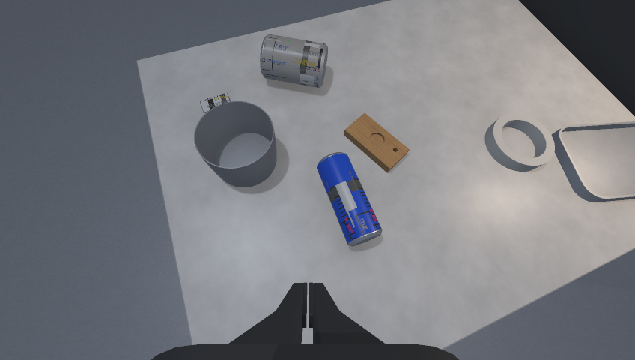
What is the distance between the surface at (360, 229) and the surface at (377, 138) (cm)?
17.8
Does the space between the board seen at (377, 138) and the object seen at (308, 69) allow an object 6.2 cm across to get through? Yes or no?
yes
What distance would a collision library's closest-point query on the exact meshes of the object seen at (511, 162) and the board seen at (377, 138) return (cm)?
14.8
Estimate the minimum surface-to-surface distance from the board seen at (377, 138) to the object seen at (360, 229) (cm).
4.1
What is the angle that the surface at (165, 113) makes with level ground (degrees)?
0
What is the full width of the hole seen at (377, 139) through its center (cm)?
2.6
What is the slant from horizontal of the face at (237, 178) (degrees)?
88
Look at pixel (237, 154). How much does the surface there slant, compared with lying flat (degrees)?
0
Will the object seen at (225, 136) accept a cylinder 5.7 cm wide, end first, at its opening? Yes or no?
yes
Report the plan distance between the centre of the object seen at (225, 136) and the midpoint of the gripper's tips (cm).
22.7
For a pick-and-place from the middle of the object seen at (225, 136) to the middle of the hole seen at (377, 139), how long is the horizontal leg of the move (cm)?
22.3
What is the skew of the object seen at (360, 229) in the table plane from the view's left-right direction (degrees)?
70
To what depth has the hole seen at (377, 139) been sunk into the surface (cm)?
0.5
